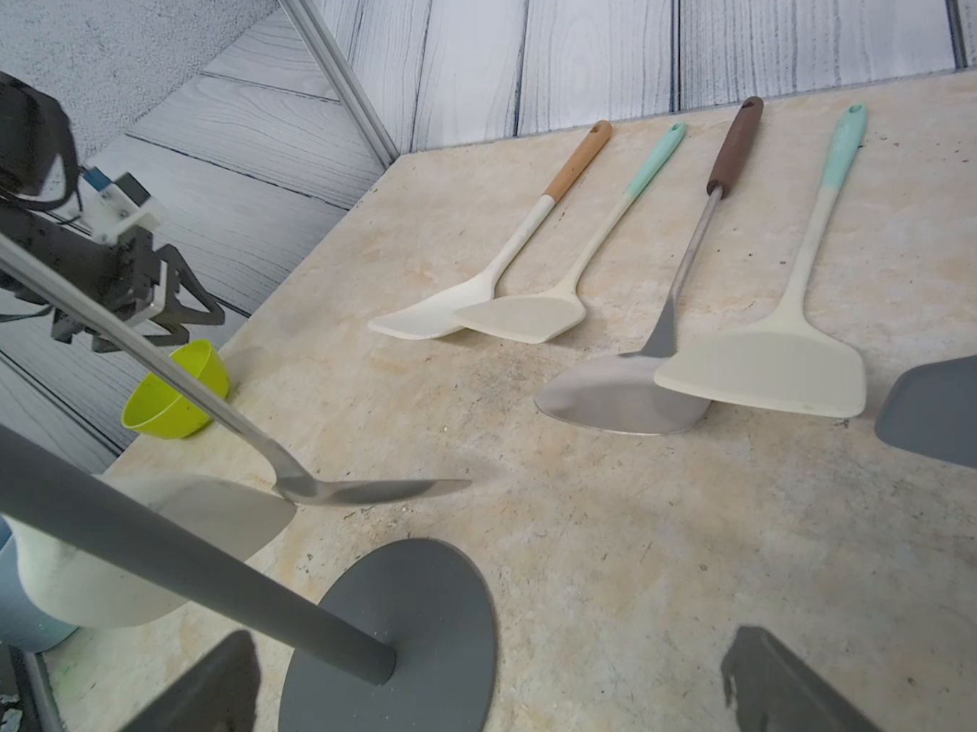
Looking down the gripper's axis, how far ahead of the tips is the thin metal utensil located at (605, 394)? 8 inches
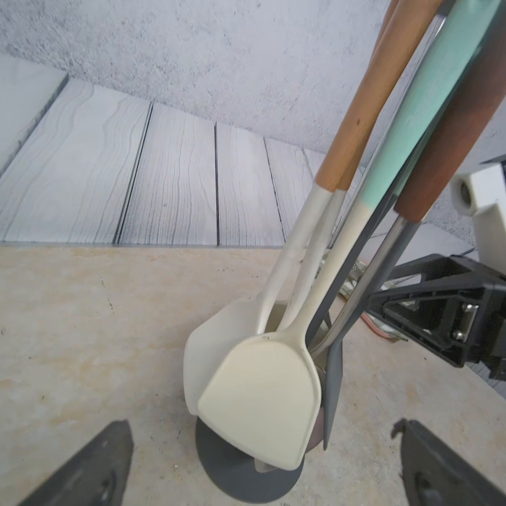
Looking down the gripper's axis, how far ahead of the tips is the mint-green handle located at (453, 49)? 4 inches
